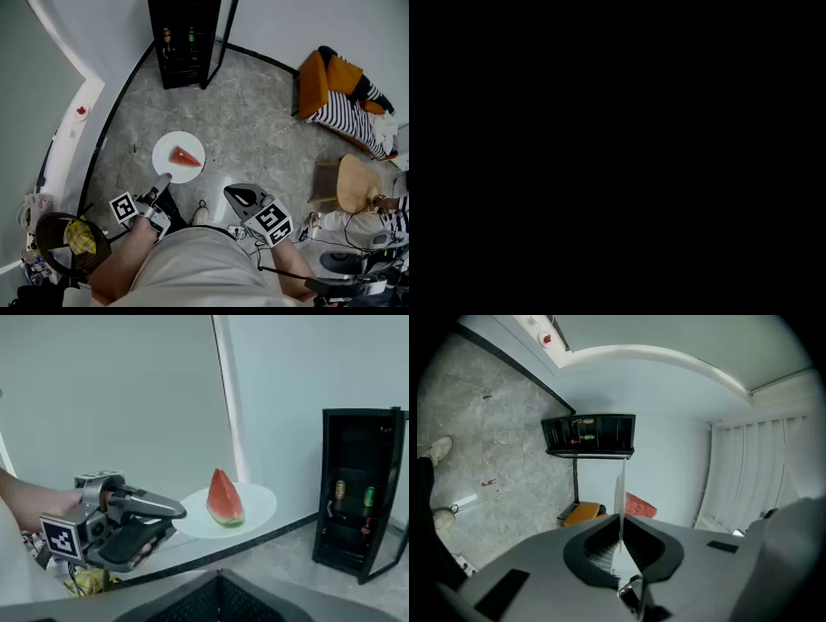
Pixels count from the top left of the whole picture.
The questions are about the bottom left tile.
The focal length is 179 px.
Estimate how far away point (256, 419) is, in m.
1.137
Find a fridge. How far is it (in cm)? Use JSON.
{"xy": [361, 491], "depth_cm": 102.4}
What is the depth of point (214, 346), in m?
1.041
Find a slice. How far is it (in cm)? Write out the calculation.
Location: (222, 498)
Endpoints: (206, 507), (237, 491)
Apparent span = sqrt((237 - 206)**2 + (507 - 491)**2) = 35 px
Actual span ~ 4.4 cm
Depth = focal length * actual span / apparent span = 179 * 4.4 / 35 = 22.5 cm
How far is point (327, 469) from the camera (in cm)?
94.4
